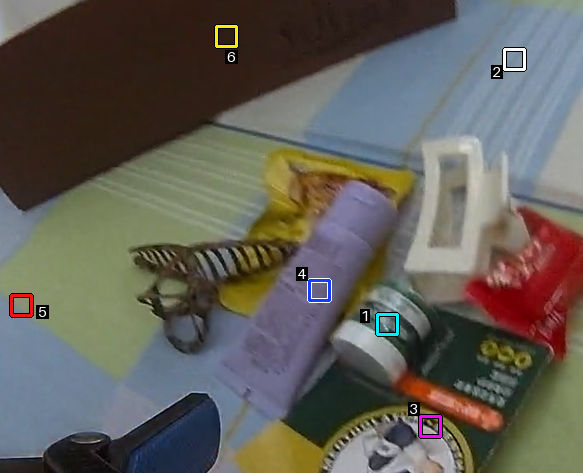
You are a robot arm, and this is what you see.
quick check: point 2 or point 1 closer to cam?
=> Point 1.
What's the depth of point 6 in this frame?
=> 383mm.
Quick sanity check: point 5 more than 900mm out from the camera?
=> No.
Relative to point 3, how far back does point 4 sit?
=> 42mm.
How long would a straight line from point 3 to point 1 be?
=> 44mm.
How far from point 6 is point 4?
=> 188mm.
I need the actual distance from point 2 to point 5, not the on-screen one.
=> 346mm.
